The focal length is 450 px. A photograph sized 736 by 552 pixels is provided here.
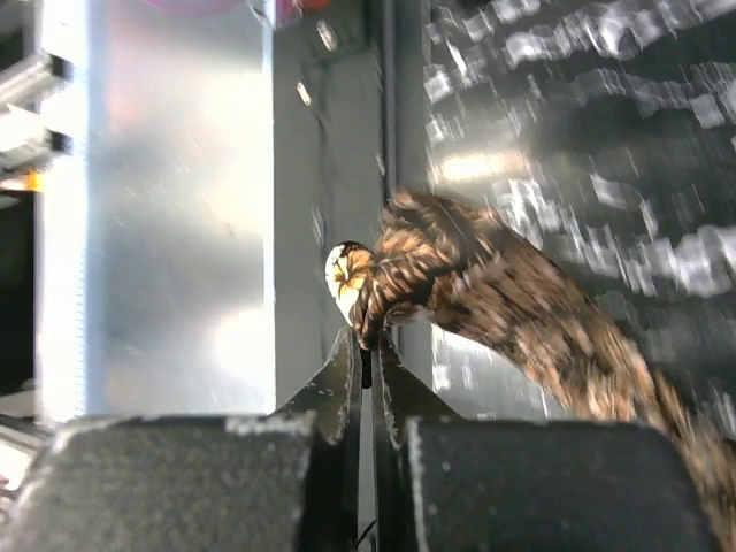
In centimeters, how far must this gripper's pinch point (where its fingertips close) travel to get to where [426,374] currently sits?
21.9

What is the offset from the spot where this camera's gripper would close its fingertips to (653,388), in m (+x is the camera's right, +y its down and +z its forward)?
(0.174, 0.046, 0.123)

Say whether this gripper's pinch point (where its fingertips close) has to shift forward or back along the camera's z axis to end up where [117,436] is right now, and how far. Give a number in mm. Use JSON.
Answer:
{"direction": "back", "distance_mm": 115}

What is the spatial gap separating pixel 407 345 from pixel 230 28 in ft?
1.25

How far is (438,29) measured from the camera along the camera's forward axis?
35.7 centimetres

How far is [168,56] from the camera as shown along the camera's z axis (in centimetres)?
52.1

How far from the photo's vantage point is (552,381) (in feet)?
0.93

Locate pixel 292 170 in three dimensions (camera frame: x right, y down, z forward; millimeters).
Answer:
(-75, -103, 423)

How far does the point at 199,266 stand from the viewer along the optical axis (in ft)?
1.60

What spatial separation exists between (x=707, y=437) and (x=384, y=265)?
0.25m

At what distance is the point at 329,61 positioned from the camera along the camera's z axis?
1.329 feet

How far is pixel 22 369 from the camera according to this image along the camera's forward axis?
31.17 inches

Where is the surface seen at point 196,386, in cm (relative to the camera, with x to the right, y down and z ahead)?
(-19.1, 11.5, 48.5)

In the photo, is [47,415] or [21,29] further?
[21,29]

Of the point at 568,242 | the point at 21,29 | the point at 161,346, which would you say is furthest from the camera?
the point at 21,29

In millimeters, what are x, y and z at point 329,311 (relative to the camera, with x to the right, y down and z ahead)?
(-38, 27, 398)

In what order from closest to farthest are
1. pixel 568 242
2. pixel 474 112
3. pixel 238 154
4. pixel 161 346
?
pixel 568 242 → pixel 474 112 → pixel 238 154 → pixel 161 346

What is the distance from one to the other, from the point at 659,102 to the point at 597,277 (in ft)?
0.38

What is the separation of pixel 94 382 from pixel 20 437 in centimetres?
14.6

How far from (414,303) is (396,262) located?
0.044ft

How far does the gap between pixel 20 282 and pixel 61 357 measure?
11.26 inches

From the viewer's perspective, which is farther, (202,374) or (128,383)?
(128,383)

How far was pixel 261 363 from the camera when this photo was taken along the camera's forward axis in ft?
1.44

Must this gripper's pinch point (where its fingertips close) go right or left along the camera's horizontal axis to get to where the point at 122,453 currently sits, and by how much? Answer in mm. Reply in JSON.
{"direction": "left", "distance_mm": 17}

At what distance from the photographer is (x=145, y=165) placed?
0.54 metres

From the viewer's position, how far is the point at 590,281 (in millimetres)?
298

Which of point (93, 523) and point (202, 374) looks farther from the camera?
point (202, 374)
